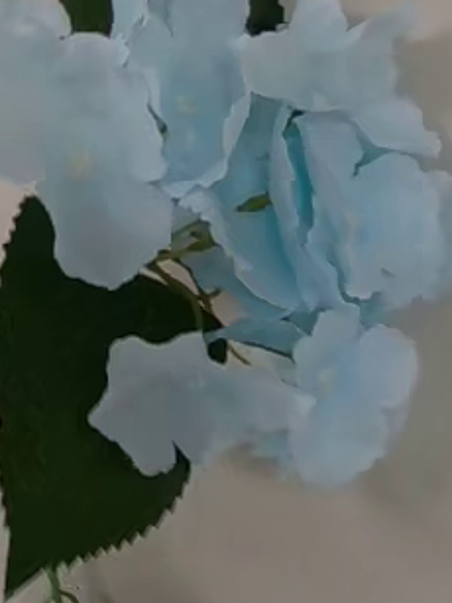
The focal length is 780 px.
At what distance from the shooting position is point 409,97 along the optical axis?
222 mm

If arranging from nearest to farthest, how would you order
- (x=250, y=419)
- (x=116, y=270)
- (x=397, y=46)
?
(x=116, y=270) < (x=250, y=419) < (x=397, y=46)

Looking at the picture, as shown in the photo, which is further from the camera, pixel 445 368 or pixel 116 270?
pixel 445 368

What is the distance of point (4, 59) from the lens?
6.42 inches

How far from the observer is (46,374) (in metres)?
0.169

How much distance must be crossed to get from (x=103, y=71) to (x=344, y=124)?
0.208 feet

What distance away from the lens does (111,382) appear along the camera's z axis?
0.176 metres

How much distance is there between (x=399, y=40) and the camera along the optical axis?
0.719 feet

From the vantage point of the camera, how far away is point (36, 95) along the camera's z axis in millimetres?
165

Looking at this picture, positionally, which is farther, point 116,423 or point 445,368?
point 445,368

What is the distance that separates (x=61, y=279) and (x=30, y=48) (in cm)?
5.0

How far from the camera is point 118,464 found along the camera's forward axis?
0.181 m

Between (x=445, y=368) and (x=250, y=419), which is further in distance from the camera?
(x=445, y=368)

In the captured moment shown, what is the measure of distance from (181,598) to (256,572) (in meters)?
0.046

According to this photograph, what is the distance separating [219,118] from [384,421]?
0.097 meters

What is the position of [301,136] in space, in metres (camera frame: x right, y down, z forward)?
(0.019, -0.040, 0.189)

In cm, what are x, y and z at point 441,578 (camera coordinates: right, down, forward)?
(7.1, 9.1, 25.1)

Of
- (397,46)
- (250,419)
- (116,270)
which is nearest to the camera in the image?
(116,270)

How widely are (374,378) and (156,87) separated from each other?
0.317 ft

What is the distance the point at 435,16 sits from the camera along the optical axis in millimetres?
213

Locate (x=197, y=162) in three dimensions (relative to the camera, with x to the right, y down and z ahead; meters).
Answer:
(-0.006, -0.031, 0.173)

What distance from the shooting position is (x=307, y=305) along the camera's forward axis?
0.629 ft

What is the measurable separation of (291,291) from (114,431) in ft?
0.176
